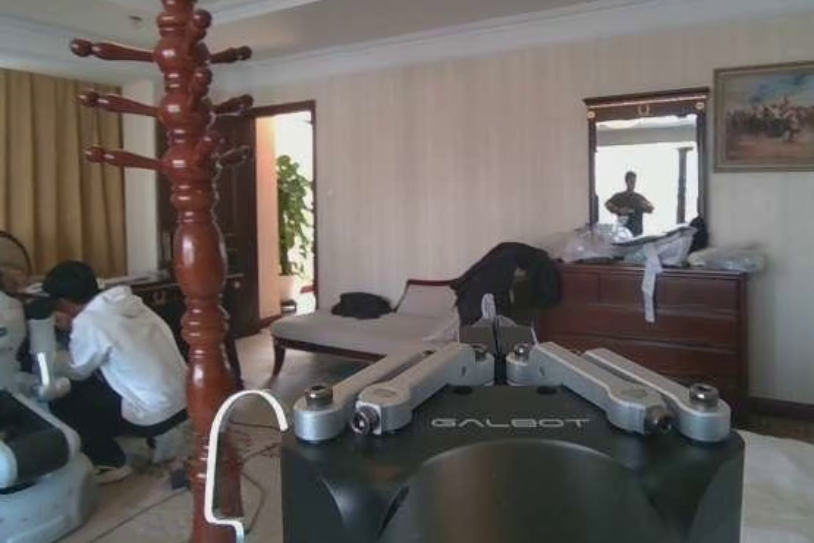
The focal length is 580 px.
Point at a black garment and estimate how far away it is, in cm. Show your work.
Position in the image: (490, 273)
Edges: (455, 291), (555, 267)
Size in the image = √((555 - 455)² + (291 - 267)²) = 103 px
Real size ≈ 59.7 cm
Depth = focal length × real size / size in the image = 580 × 59.7 / 103 = 336.2 cm
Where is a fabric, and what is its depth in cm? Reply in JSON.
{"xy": [60, 200], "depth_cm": 445.0}
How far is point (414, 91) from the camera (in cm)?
441.6
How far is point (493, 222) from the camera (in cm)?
411.0
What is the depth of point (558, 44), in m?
3.862
